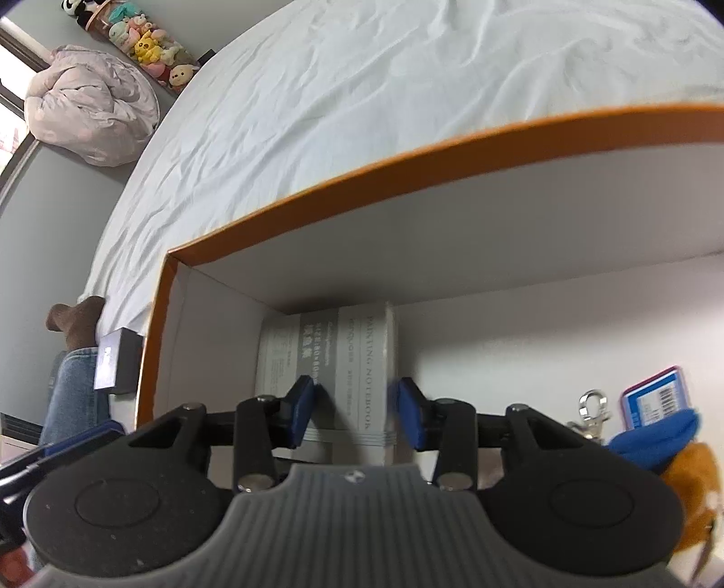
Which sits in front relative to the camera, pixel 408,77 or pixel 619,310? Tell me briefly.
pixel 619,310

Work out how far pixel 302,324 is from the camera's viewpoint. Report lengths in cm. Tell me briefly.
Roughly 16.9 centimetres.

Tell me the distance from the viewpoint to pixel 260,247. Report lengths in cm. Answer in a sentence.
It's about 13.8 centimetres away.

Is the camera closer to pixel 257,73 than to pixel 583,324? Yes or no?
no

